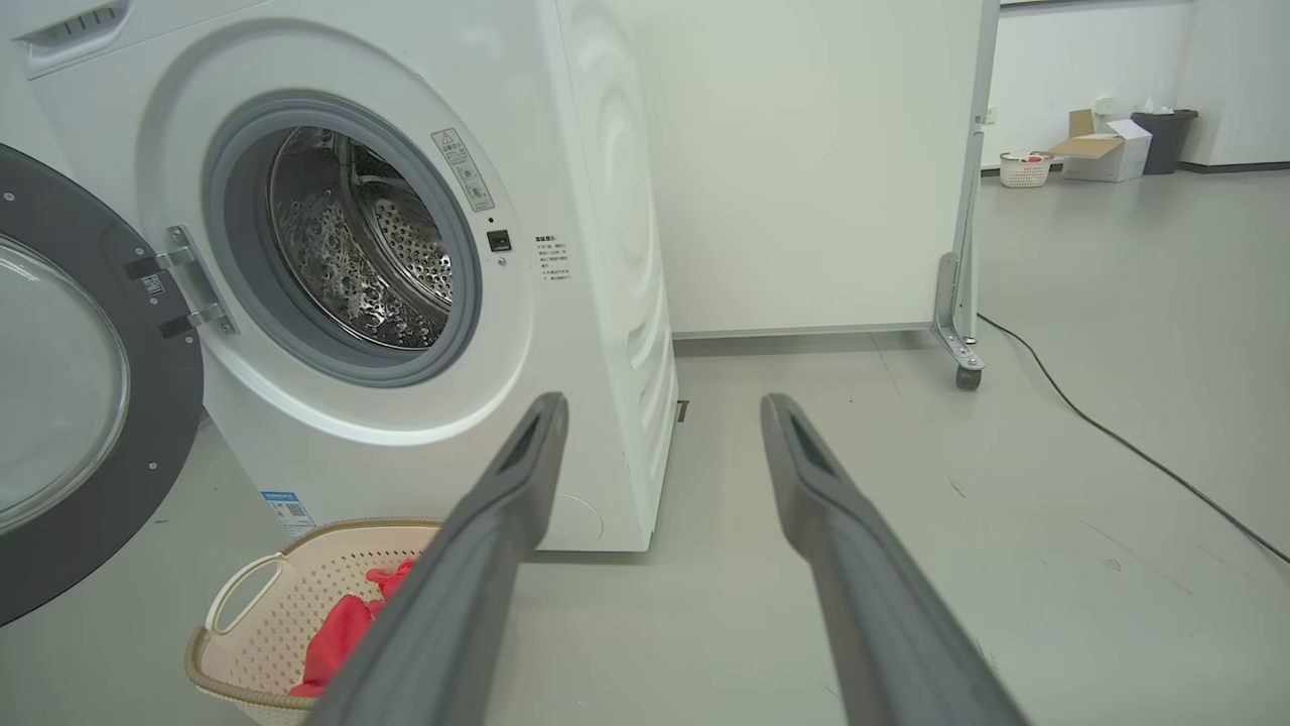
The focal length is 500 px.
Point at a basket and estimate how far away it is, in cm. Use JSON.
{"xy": [1023, 164], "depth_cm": 236.8}
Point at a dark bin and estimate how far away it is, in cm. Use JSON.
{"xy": [1166, 124], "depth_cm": 219.0}
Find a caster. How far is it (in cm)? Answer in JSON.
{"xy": [970, 376], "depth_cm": 92.7}
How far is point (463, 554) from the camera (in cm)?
6.5
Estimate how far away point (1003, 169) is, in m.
2.438
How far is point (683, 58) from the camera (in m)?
0.890
